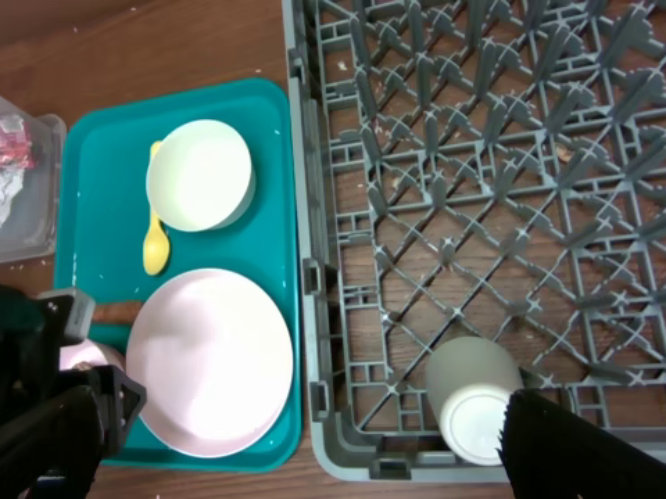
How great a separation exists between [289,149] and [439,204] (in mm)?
166

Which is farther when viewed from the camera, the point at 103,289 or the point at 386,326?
the point at 103,289

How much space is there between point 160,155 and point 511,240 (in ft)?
1.183

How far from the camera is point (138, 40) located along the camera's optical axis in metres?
0.567

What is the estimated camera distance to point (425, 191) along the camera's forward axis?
433mm

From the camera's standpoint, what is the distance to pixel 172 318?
47.6 cm

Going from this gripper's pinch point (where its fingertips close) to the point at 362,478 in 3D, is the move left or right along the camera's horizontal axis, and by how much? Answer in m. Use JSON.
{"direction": "right", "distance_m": 0.028}

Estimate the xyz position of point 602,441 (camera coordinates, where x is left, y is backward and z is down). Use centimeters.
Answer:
(-4.1, -7.2, 3.0)

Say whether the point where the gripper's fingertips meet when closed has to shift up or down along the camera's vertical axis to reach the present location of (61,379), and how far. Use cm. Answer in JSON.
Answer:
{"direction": "down", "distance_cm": 6.0}

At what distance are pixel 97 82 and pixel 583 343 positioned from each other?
626mm

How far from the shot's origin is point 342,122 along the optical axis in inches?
18.61

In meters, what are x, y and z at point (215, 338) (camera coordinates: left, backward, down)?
(0.123, -0.465, 0.094)

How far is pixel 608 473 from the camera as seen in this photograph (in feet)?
0.221

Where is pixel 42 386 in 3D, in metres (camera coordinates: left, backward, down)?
(0.203, -0.298, 0.096)

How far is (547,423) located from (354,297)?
354 mm

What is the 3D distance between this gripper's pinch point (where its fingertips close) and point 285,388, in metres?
0.351

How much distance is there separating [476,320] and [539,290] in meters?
0.059

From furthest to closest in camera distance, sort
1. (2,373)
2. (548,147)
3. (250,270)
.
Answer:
(250,270), (548,147), (2,373)

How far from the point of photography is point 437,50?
0.462 metres

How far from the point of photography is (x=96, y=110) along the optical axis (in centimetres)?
54.0

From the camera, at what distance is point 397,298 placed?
43.1cm

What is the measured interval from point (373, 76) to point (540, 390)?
334mm

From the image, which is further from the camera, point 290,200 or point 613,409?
point 290,200

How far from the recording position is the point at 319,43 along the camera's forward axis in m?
0.474

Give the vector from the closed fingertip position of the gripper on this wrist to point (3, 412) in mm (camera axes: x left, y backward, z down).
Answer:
(185, -153, 61)

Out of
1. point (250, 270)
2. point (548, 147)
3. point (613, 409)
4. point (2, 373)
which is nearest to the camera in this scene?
point (2, 373)

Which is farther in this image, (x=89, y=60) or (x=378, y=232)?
(x=89, y=60)
